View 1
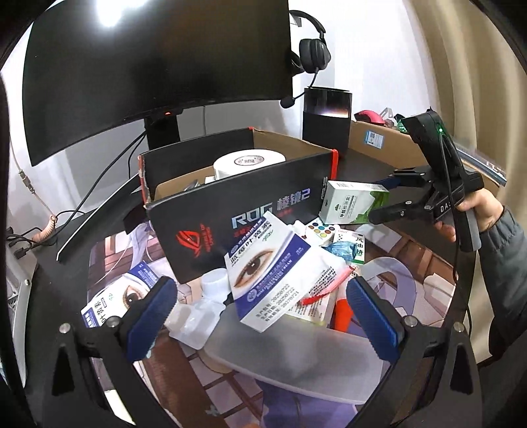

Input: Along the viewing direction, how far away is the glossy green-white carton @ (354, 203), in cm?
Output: About 26.0 centimeters.
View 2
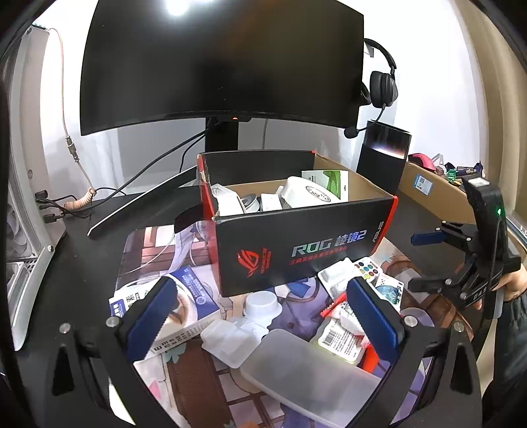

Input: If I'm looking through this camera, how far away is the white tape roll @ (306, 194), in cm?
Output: About 27.0 centimeters.
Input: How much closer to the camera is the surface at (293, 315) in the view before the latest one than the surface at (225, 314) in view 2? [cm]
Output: 3.6 centimeters.
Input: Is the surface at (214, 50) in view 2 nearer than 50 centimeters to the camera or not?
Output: Yes.
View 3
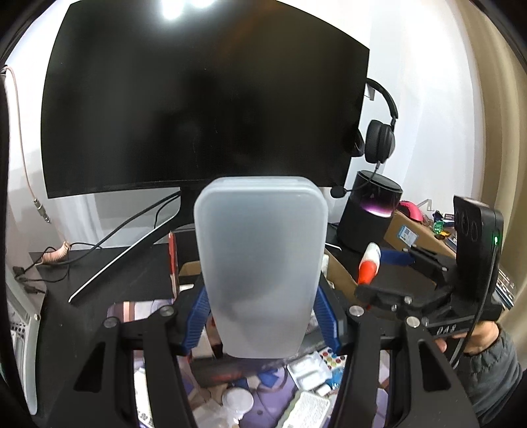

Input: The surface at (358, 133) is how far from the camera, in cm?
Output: About 40.2 centimeters.
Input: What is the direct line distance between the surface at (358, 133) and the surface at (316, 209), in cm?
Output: About 43.0 centimeters.
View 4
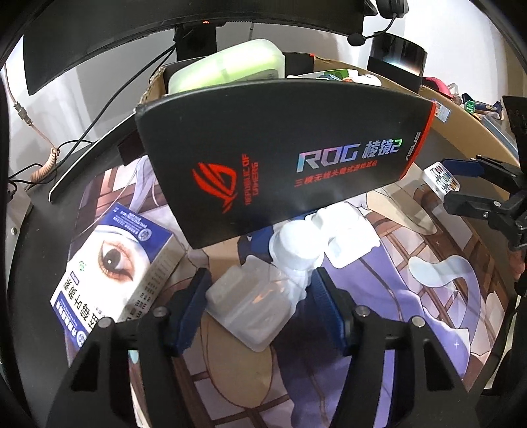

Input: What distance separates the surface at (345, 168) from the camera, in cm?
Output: About 13.2 centimeters.
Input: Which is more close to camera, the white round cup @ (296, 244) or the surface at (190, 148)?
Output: The surface at (190, 148).
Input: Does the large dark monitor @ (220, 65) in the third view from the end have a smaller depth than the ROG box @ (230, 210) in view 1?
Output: No.
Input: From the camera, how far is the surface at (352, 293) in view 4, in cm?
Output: About 12.0 centimeters.
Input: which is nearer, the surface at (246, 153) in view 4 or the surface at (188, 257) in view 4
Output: The surface at (246, 153) in view 4.
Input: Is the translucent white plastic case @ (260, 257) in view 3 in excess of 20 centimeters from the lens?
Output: No.
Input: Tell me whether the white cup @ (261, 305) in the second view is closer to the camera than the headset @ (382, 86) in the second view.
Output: Yes.
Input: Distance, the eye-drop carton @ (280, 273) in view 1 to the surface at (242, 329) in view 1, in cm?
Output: About 6.6 centimeters.
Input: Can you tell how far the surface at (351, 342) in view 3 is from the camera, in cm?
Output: About 6.3 centimeters.
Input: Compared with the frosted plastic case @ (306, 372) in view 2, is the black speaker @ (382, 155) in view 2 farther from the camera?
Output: Yes.
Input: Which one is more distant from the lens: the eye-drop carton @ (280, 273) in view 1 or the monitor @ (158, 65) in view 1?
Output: The monitor.
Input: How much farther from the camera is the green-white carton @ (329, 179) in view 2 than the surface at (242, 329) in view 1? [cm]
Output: 18.2 centimeters.
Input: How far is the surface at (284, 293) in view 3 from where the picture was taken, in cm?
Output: About 9.5 centimeters.
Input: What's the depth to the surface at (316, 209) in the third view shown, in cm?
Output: About 7.8 centimeters.
